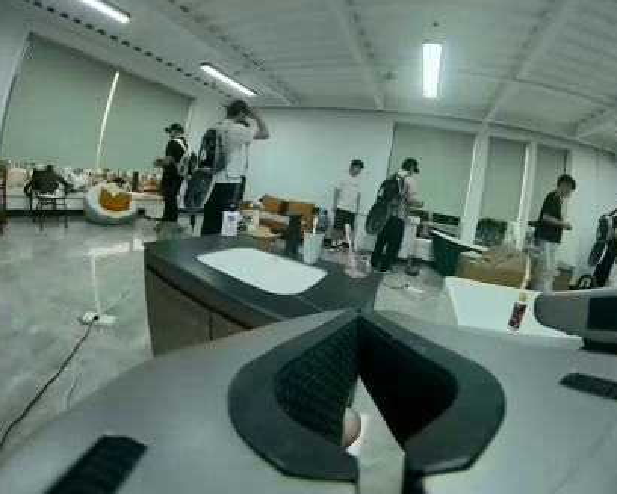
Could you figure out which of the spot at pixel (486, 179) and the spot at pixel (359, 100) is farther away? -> the spot at pixel (359, 100)
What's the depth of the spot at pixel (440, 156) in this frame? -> 3.44 m
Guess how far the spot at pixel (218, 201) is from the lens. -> 2.34 m
